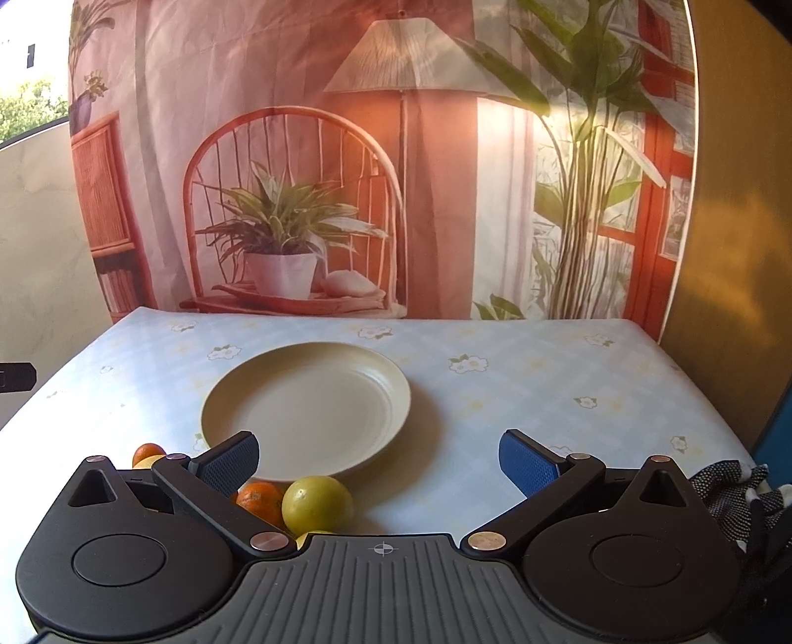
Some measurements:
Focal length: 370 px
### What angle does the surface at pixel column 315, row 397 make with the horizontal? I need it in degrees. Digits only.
4

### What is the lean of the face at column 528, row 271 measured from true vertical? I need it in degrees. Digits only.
3

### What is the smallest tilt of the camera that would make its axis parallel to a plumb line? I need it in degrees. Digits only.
63

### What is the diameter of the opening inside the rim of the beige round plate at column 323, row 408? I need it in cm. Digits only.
18.0

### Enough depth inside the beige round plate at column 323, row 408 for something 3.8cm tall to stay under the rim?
Nope.

